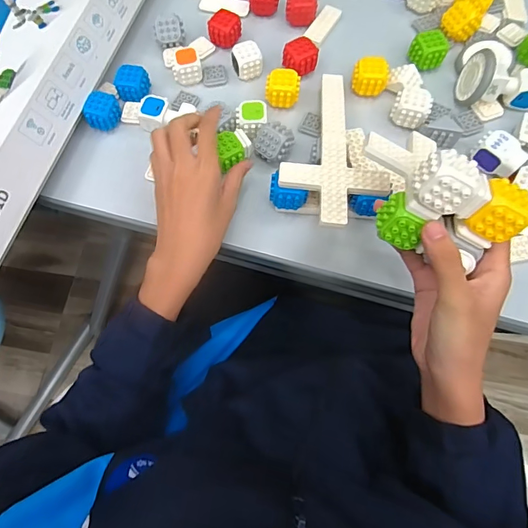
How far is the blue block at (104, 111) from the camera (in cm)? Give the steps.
Edge pixels: (101, 90), (101, 131)
Physical size ≈ 4.7 cm
Size in the image = 131 − 90 = 41 px
Focal length ≈ 410 px
Depth = focal length × physical size / size in the image = 410 × 4.7 / 41 = 47.0 cm
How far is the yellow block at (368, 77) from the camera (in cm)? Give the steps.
Edge pixels: (370, 56), (370, 97)
Physical size ≈ 4.7 cm
Size in the image = 97 − 56 = 41 px
Depth = focal length × physical size / size in the image = 410 × 4.7 / 41 = 47.0 cm
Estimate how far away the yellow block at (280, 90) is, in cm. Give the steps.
Edge pixels: (282, 67), (282, 109)
Physical size ≈ 4.8 cm
Size in the image = 109 − 67 = 42 px
Depth = focal length × physical size / size in the image = 410 × 4.8 / 42 = 46.9 cm
